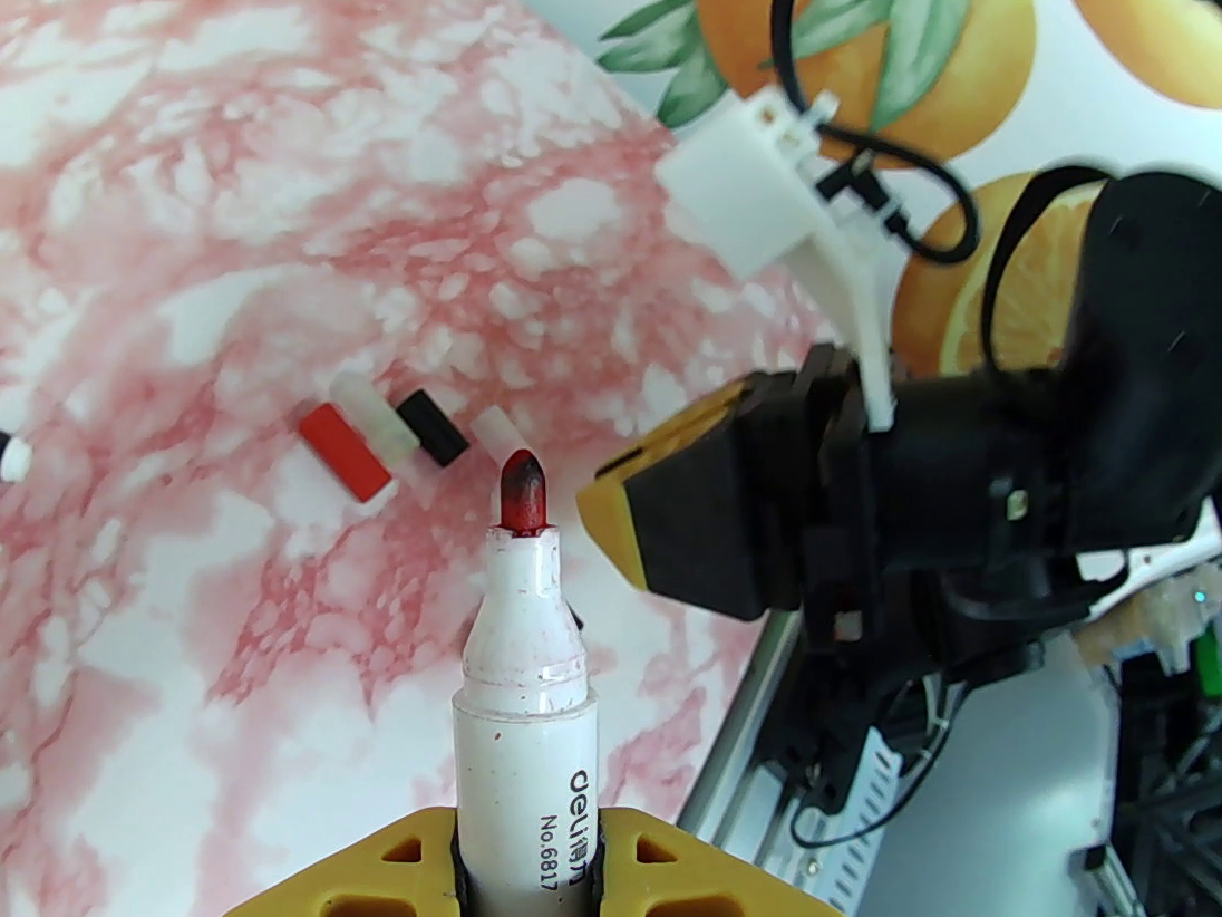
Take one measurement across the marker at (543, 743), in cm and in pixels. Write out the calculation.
Actual size ≈ 1.5 cm
Edge pixels: (454, 745), (596, 743)
Size in the image = √((596 − 454)² + (745 − 743)²) = 142 px
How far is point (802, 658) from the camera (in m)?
0.368
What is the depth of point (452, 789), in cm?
25.0
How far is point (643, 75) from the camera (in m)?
0.554
